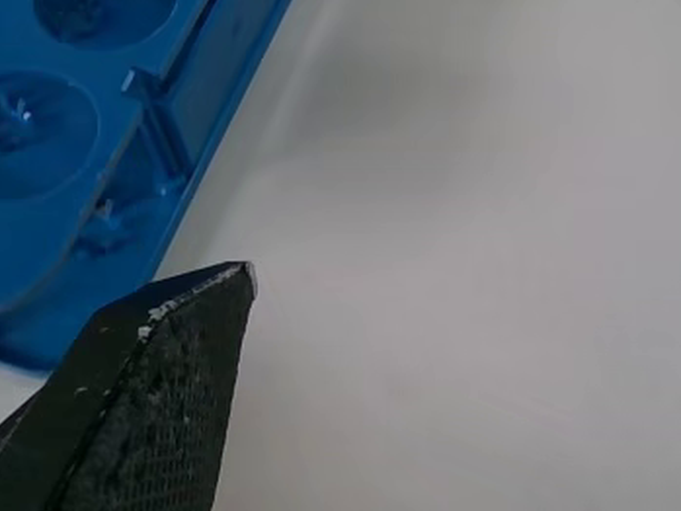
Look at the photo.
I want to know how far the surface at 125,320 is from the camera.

Roughly 7.7 cm

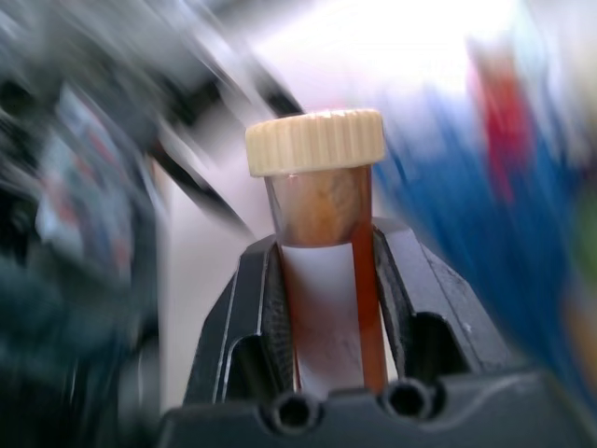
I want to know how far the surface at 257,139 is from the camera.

Roughly 8.3 cm

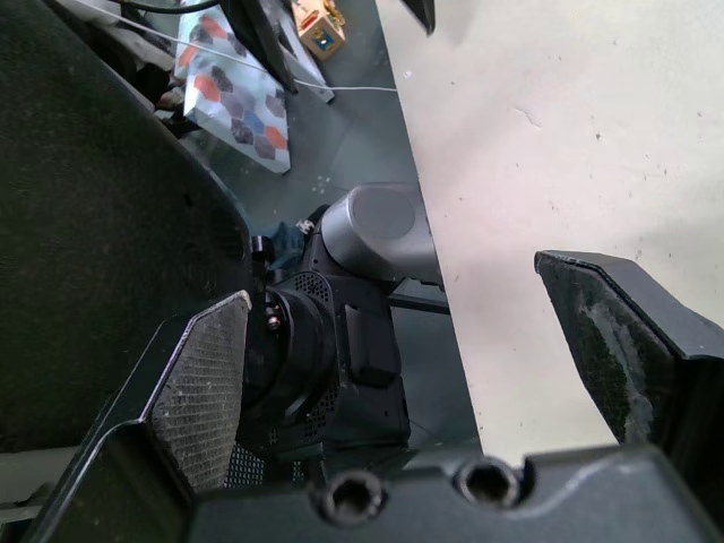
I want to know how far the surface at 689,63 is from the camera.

Roughly 16.2 cm

